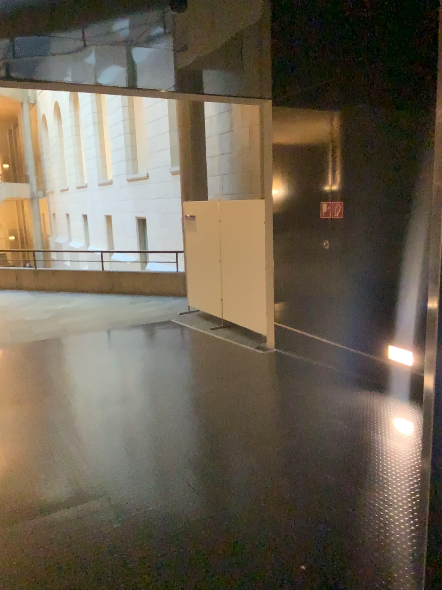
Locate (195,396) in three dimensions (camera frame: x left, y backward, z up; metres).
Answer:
(0.21, -4.27, -0.94)

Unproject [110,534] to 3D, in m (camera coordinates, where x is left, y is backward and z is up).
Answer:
(0.54, -2.44, -1.22)

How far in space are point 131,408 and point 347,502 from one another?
6.78 feet

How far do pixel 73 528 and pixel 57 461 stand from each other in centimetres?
80

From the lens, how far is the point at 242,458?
3.12 m

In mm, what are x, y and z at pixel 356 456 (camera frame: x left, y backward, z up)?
(-843, -3025, -1033)

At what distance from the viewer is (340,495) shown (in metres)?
2.65

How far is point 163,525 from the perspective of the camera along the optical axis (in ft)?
8.14

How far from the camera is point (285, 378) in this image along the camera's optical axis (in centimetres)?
466

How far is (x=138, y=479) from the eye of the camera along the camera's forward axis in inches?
117

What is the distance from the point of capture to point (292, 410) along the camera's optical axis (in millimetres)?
3883

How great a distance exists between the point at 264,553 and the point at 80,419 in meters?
2.13

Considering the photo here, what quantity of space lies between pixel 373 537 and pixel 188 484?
1.07 m

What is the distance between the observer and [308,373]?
4773 mm

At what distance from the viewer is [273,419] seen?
12.2 ft

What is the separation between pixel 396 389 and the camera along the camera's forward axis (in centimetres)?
419
